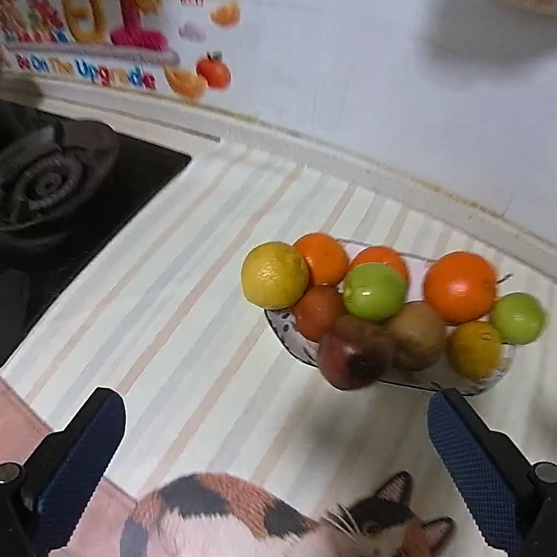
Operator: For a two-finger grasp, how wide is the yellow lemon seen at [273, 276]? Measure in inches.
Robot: Approximately 2.4 inches.
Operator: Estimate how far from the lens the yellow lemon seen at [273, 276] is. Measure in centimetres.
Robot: Approximately 34.3 centimetres.
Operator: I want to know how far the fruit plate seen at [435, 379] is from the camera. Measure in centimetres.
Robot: Approximately 35.8 centimetres.
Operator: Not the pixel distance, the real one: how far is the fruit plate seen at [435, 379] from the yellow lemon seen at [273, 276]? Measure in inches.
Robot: Approximately 7.6 inches.
